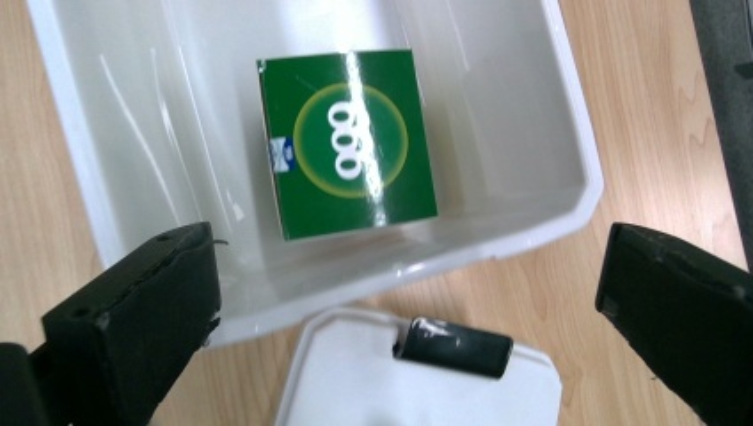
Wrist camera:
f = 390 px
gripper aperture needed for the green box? 3 inches
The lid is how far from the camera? 9 inches
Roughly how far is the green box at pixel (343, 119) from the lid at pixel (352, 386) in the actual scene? 6 inches
